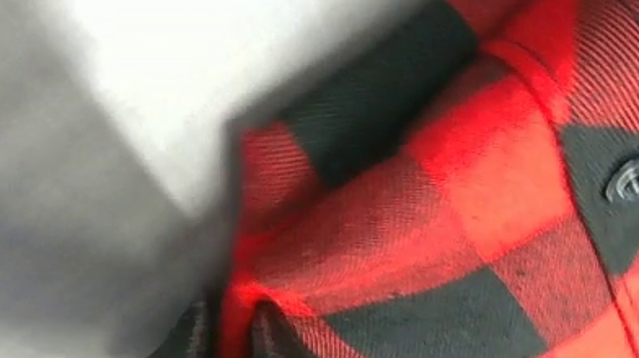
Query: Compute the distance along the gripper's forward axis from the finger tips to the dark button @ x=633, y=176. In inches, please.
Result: Approx. 0.6 inches
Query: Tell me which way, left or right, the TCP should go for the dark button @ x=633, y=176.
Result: Right
